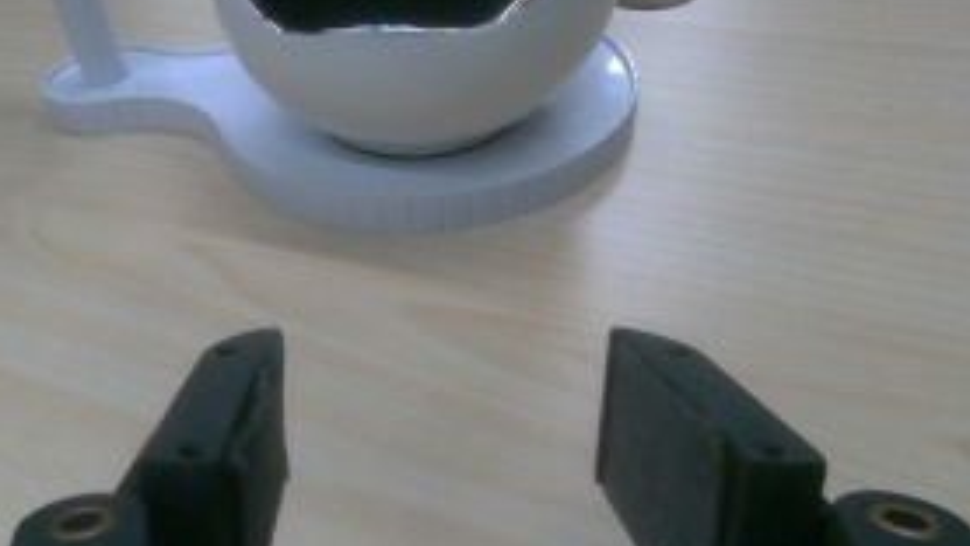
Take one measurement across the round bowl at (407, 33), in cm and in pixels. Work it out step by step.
Physical size ≈ 11.5 cm
Edge pixels: (229, 35), (600, 35)
Size in the image = 600 − 229 = 371 px
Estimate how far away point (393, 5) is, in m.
0.21
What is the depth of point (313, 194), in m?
0.26
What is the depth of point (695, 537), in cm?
7.7
